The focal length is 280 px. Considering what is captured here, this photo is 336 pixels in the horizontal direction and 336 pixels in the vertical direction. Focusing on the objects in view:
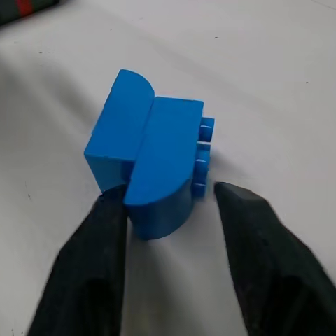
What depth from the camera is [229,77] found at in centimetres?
15.9

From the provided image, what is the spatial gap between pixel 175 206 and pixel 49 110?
0.325ft

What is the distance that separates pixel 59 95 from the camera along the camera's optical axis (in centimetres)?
15.5

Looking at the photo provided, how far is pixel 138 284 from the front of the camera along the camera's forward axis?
0.306ft

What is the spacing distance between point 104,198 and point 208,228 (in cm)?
4.4

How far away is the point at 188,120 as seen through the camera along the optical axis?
101 mm

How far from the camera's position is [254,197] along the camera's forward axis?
8.1 cm

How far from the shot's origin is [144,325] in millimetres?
86

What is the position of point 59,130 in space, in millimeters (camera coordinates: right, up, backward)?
(-57, 20, -139)

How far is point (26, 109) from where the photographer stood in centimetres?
14.9

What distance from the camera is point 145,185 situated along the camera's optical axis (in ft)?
0.275

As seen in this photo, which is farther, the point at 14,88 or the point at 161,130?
the point at 14,88

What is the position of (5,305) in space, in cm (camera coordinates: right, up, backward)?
(-5.7, -4.8, -9.0)

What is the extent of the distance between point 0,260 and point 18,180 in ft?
0.120

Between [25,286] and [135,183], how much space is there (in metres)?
0.057

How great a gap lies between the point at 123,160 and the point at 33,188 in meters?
0.054

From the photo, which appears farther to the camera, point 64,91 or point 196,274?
point 64,91

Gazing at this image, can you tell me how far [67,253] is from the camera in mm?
64

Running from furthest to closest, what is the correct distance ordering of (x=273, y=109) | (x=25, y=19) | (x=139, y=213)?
(x=25, y=19), (x=273, y=109), (x=139, y=213)

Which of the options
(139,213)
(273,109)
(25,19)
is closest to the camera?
(139,213)

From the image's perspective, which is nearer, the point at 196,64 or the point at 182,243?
the point at 182,243

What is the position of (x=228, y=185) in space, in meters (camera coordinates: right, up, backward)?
(0.020, -0.006, -0.095)
